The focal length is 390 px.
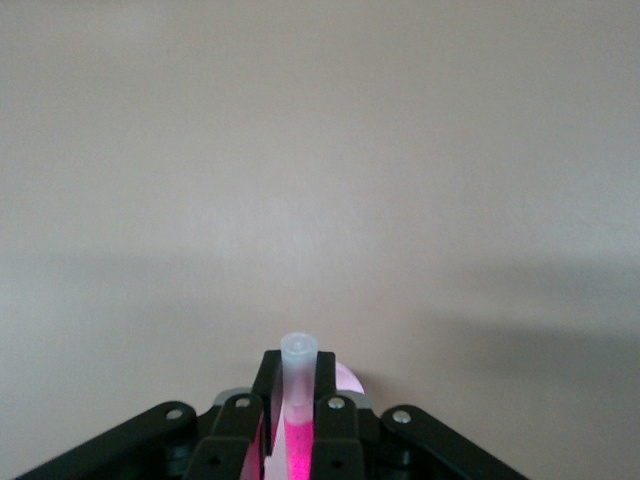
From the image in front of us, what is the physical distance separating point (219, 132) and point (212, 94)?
4.2 centimetres

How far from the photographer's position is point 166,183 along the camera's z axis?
0.42 metres

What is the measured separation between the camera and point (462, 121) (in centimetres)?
34.7

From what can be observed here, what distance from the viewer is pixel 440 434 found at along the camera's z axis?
0.10 m

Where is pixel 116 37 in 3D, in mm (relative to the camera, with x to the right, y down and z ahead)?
(-239, -239, 444)

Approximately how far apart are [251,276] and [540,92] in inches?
12.38

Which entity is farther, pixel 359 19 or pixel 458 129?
pixel 359 19

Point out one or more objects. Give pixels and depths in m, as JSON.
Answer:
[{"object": "pink marker", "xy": [300, 420], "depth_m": 0.166}]

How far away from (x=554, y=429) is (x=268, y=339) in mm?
266

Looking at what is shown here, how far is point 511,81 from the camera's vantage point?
0.34 metres

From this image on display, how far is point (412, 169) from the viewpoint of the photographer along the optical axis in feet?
1.17

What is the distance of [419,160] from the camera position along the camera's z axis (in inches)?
14.02

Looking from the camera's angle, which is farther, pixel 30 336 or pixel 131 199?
pixel 30 336

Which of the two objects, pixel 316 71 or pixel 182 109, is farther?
pixel 182 109

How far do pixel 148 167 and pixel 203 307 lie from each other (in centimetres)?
16.8

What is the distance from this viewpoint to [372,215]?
0.37 metres

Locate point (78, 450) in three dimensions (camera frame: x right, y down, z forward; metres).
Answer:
(-0.061, 0.051, 0.095)

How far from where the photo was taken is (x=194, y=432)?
110mm
